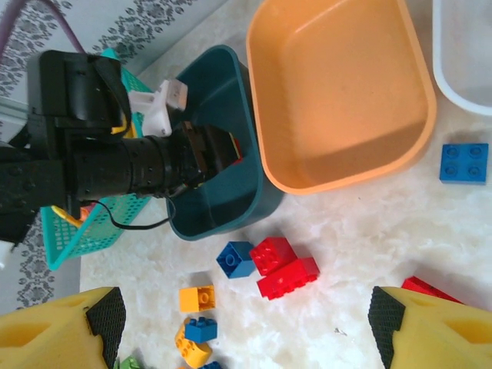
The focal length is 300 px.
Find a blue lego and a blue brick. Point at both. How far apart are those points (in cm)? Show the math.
Blue lego: pixel (463, 161), depth ≈ 24.6 cm
Blue brick: pixel (201, 330), depth ≈ 39.1 cm
Gap in the image plane ≈ 31.6 cm
Depth gap = 39.1 − 24.6 = 14.5 cm
Straight-line distance = √(gap in the image plane² + depth gap²) = √(31.6² + 14.5²) = 34.8 cm
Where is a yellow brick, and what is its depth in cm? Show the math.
Pixel: (195, 299)
Opposite edges: (180, 301), (213, 297)
Size in pixels = √((213 − 180)² + (301 − 297)²) = 33 px
True size ≈ 4.6 cm
Distance = focal length × true size ÷ size in pixels = 300 × 4.6 ÷ 33 = 41.8 cm
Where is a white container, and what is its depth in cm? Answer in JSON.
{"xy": [462, 22], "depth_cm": 27.2}
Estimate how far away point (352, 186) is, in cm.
32.3
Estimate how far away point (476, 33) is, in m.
0.27
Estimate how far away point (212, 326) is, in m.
0.40
